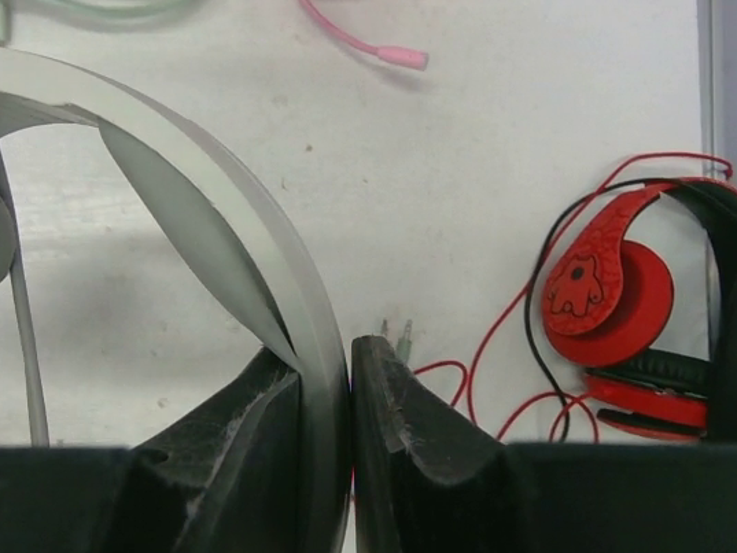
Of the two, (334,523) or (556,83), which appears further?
(556,83)

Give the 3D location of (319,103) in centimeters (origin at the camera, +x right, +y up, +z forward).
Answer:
(-3.3, 11.4, 39.2)

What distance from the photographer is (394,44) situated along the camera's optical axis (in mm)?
407

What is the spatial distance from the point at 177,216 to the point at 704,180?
0.406 metres

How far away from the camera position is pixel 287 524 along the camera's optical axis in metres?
0.093

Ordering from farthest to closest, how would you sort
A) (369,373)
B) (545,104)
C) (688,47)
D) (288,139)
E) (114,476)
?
(688,47) → (545,104) → (288,139) → (369,373) → (114,476)

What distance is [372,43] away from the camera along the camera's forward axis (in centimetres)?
40.2

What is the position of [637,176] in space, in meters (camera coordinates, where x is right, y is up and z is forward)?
(0.201, 0.075, 0.454)

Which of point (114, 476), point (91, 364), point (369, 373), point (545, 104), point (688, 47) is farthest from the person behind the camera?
point (688, 47)

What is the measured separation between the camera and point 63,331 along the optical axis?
346mm

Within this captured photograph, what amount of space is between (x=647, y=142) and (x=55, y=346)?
17.27 inches

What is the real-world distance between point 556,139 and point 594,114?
0.126 ft

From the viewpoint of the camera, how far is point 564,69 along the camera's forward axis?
0.443 metres

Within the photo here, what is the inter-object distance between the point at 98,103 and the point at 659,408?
0.359 meters

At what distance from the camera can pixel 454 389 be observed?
413 mm

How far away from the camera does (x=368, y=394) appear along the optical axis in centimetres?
10.0

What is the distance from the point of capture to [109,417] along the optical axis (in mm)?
352

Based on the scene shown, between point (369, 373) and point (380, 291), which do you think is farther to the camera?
point (380, 291)

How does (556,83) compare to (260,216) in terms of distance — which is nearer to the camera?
(260,216)

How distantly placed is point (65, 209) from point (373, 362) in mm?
302

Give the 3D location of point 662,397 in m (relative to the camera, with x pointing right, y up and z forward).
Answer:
(0.175, -0.072, 0.364)

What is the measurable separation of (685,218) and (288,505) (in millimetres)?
459

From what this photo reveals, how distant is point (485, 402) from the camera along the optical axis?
1.374 ft
